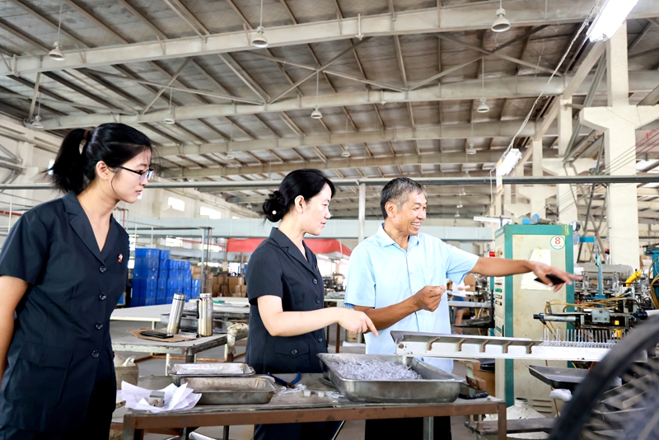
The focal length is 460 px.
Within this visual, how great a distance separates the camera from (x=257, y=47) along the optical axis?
6223 millimetres

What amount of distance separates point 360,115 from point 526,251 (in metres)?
7.37

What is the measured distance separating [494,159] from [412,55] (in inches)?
236

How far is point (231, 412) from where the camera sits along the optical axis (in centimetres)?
102

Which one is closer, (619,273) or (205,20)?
(619,273)

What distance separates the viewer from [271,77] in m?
8.55

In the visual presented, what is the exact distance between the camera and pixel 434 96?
332 inches

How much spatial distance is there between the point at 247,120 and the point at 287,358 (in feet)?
32.3

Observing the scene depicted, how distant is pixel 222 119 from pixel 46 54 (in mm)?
3923

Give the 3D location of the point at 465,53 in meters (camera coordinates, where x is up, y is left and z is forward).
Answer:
(2.79, -2.29, 7.68)

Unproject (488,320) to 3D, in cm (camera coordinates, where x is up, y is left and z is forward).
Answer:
(-100, -159, 454)

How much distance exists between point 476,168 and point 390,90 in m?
6.76

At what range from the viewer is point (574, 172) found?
8.10 m

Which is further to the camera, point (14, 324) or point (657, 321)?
point (14, 324)

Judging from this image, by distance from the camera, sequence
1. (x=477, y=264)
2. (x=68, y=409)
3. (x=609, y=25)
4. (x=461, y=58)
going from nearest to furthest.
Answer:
(x=68, y=409) < (x=477, y=264) < (x=609, y=25) < (x=461, y=58)

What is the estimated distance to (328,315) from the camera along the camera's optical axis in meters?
1.33

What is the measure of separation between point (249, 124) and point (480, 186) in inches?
312

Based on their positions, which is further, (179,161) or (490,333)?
(179,161)

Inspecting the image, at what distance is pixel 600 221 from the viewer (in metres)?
7.83

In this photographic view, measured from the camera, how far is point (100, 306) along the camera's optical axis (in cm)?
124

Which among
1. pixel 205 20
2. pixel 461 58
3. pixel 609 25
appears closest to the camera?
pixel 609 25

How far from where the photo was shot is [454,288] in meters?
8.20

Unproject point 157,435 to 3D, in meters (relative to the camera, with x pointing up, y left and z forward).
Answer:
(-1.45, 1.16, 3.07)
